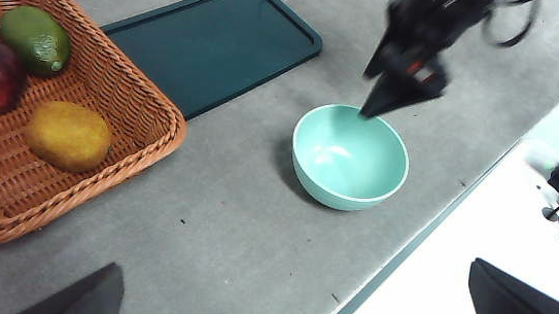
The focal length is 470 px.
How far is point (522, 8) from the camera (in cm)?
80.7
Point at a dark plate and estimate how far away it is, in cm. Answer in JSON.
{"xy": [213, 43], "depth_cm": 58.3}
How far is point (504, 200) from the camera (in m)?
0.549
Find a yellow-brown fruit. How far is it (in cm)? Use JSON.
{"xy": [67, 134], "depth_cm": 40.2}
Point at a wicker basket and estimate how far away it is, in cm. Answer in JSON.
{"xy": [136, 89], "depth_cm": 44.4}
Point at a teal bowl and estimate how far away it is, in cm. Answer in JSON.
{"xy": [350, 154], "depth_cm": 53.1}
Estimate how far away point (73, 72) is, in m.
0.495
